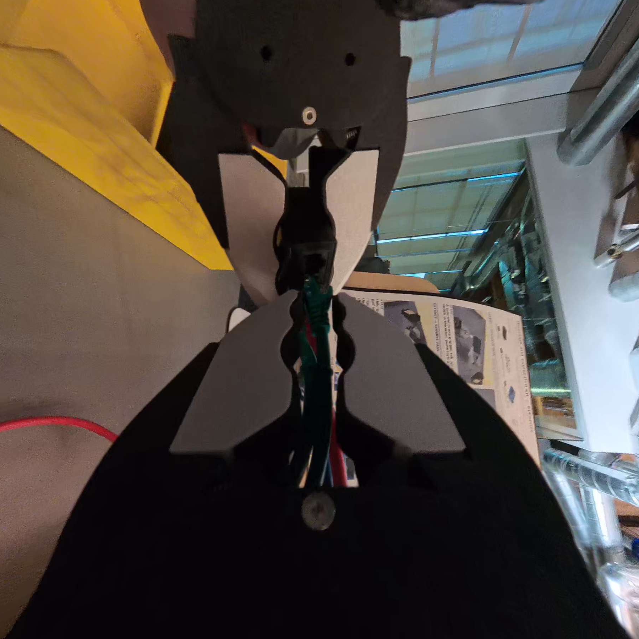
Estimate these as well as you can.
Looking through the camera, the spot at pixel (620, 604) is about 2.10 meters away.
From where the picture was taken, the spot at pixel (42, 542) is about 0.22 meters away.
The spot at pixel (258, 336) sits 0.10 meters from the camera.
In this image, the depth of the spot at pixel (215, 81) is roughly 0.09 meters.
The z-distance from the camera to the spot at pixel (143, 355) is 0.31 meters.
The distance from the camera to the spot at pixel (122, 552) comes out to 0.05 meters.
